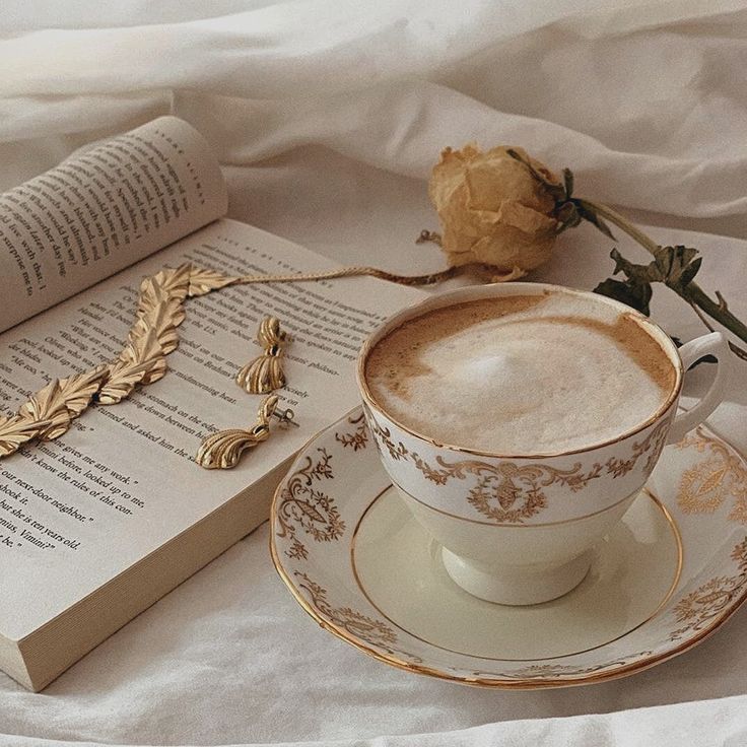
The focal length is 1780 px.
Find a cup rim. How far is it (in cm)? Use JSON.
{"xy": [520, 291], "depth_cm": 51.7}
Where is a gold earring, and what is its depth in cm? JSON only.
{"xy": [241, 438], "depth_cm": 54.2}
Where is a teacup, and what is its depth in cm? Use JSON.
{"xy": [528, 493], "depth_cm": 45.9}
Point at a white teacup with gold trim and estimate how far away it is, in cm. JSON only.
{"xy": [525, 426], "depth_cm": 46.3}
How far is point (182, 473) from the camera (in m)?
0.537
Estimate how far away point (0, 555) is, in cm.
50.7
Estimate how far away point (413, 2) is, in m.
0.711
